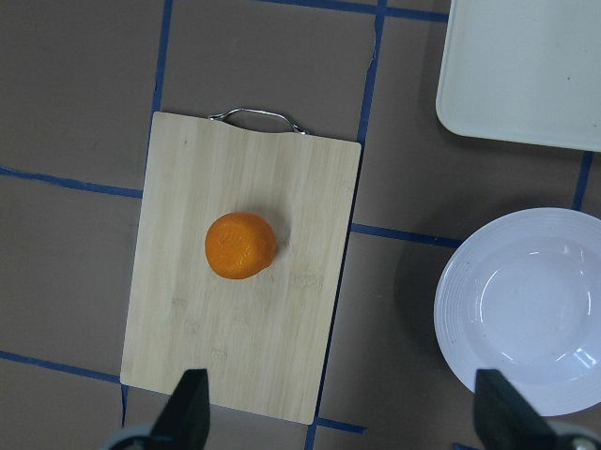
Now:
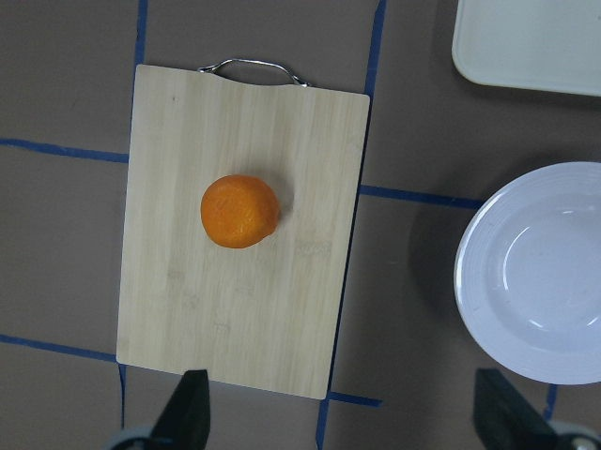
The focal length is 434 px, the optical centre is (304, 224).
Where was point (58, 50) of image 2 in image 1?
[89, 101]
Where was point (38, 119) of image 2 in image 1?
[65, 154]
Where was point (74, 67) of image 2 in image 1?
[100, 116]
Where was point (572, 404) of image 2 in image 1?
hidden
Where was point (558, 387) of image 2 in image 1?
hidden
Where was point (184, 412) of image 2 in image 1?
on the gripper
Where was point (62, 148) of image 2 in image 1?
[82, 179]
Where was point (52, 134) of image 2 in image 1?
[75, 167]
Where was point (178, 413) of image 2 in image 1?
on the gripper
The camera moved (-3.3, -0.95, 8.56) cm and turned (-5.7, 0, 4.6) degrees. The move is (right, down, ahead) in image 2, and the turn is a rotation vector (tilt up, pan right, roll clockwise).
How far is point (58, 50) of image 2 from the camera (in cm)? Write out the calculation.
Match in image 1: (89, 101)
Lens distortion: small
With the camera's turn undone = (89, 101) rotated by (5.7, 0, -4.6) degrees = (71, 71)
Disparity in y = 71 − 50 = 21 px
Pixels from centre = 71 − 224 = -153 px
Depth = (focal length × move down − pixels from centre × move ahead) / disparity = (434 × (-0.95) − (-153) × 8.56) / 21 = (-412.3 − (-1309.68)) / 21 = 897.38 / 21 = 42.7 cm
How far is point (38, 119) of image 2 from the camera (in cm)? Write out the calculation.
Match in image 1: (65, 154)
Lens distortion: small
With the camera's turn undone = (65, 154) rotated by (5.7, 0, -4.6) degrees = (54, 129)
Disparity in x = 54 − 38 = 16 px
Pixels from centre = 54 − 304 = -250 px
Depth = (focal length × move right − pixels from centre × move ahead) / disparity = (434 × (-3.3) − (-250) × 8.56) / 16 = (-1432.2 − (-2140)) / 16 = 707.8 / 16 = 44.2 cm
